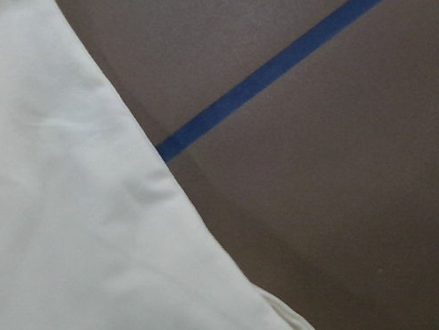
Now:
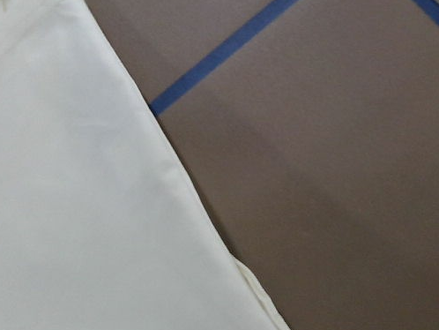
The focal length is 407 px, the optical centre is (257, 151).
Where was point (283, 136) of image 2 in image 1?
[336, 183]
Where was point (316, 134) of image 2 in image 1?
[378, 183]
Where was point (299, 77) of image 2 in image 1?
[356, 111]
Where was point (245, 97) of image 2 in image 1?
[288, 132]
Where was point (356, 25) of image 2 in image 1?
[427, 51]
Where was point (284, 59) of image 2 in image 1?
[338, 88]
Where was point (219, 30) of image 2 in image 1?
[256, 49]
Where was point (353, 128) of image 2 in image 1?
[425, 177]
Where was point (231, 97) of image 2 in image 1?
[271, 131]
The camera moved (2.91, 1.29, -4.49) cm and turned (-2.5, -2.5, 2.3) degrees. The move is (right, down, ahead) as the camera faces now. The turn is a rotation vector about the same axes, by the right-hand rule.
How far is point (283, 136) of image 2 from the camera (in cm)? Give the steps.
Match in image 1: (336, 183)
Lens distortion: small
With the camera's turn undone = (336, 183) rotated by (2.5, 2.5, -2.3) degrees = (355, 162)
Disparity in x = 355 - 283 = 72 px
Pixels from centre = 355 - 257 = 98 px
Depth = (focal length * move right - pixels from centre * move ahead) / disparity = (407 * 2.91 - 98 * (-4.49)) / 72 = (1184.37 - (-440.02)) / 72 = 1624.39 / 72 = 22.6 cm
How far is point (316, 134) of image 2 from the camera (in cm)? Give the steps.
Match in image 1: (378, 183)
Lens distortion: small
With the camera's turn undone = (378, 183) rotated by (2.5, 2.5, -2.3) degrees = (398, 160)
Disparity in x = 398 - 316 = 82 px
Pixels from centre = 398 - 257 = 141 px
Depth = (focal length * move right - pixels from centre * move ahead) / disparity = (407 * 2.91 - 141 * (-4.49)) / 82 = (1184.37 - (-633.09)) / 82 = 1817.46 / 82 = 22.2 cm
